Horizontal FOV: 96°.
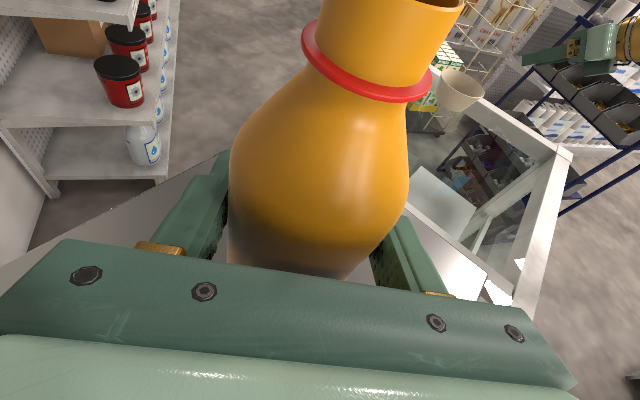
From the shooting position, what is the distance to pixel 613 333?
1604 mm

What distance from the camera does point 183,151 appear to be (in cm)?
154.7

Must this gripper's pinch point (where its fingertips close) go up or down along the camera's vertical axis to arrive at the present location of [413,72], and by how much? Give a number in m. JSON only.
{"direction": "up", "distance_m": 0.018}

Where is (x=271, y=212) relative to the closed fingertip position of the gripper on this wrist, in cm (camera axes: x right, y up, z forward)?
(-0.5, -1.3, -7.1)

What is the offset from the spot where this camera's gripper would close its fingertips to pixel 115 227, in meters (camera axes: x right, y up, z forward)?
(-0.141, -0.029, 0.059)

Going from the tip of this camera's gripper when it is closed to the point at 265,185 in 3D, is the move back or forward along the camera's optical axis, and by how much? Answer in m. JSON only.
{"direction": "back", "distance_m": 0.072}

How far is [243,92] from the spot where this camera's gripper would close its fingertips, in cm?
201.4

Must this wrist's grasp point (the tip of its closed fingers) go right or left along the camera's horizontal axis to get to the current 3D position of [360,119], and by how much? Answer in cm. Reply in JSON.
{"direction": "right", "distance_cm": 1.8}

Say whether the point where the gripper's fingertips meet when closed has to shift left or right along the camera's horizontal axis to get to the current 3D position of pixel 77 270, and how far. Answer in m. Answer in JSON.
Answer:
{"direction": "left", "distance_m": 0.036}

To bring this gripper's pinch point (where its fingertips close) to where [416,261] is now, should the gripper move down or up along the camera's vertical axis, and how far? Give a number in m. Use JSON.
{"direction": "down", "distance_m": 0.031}

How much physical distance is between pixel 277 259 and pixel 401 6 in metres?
0.07

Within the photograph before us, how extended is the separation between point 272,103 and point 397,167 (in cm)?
4.0

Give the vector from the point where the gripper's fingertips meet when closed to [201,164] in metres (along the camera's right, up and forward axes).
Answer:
(-0.100, 0.023, 0.112)

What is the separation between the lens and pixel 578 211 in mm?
2198

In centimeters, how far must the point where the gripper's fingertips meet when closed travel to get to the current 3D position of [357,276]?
12.1

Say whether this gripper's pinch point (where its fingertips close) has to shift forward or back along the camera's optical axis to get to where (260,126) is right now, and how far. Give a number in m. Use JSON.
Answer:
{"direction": "back", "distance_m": 0.070}

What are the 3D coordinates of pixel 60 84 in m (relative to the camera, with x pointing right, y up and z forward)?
(-0.908, 0.404, 1.014)

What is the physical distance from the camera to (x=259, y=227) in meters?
0.09

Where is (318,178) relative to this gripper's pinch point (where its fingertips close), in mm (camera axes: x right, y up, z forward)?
(8, -3, -77)
